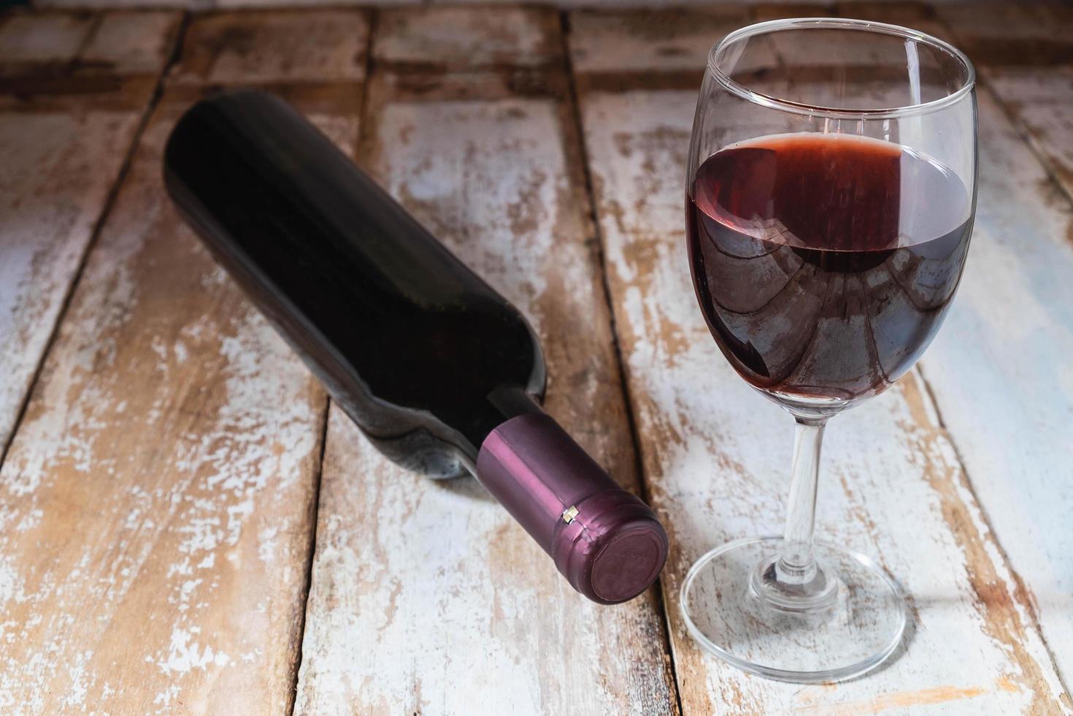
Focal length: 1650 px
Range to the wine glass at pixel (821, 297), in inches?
16.6in
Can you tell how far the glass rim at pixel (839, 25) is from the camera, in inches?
18.2in
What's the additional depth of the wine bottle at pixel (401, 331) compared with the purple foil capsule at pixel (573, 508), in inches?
3.5in
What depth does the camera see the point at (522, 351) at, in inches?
20.7in
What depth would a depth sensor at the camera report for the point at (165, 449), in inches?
22.2in
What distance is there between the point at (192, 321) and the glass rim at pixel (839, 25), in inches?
11.4in
